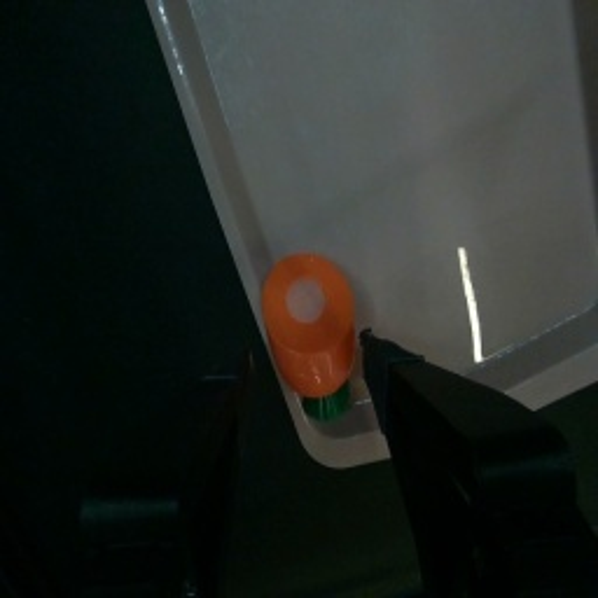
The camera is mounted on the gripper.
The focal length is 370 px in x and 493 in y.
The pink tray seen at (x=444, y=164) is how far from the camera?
0.14 m.
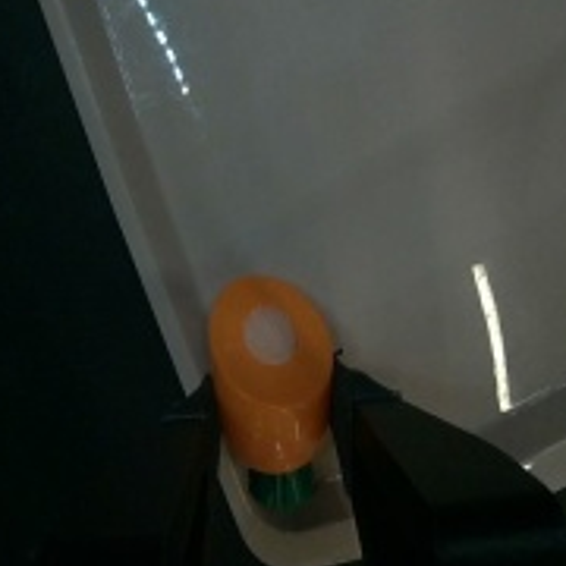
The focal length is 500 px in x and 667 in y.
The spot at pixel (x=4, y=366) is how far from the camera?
0.17 m.
